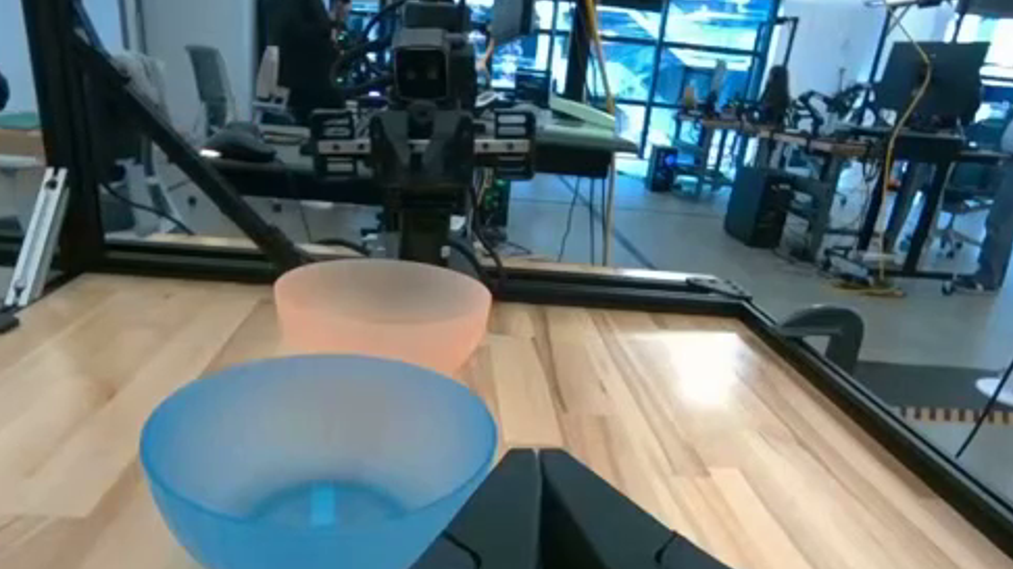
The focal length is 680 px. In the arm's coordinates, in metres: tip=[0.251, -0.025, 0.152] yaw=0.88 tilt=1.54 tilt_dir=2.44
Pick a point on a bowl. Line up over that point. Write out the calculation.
Bowl: at (315, 455)
Where the gripper would land: below the picture
Error right in the picture ≈ -0.090 m
Error up in the picture ≈ 0.238 m
Picture right, in the arm's axes = (cos(yaw), sin(yaw)) = (cos(0.88), sin(0.88)) = (0.637, 0.771)
Picture up, in the arm's axes = (-sin(yaw), cos(yaw)) = (-0.771, 0.637)
Move = error right × picture right + error up × picture up = -0.090 × (0.637, 0.771) + 0.238 × (-0.771, 0.637) = (-0.241, 0.082) m
Goal = tip + move = (0.251, -0.025) + (-0.241, 0.082) = (0.010, 0.057) m
Length of the move = √((-0.241)² + 0.082²) = 0.255 m
Lined up before the move (within 0.02 m)? 0.255 ≥ 0.02, so no
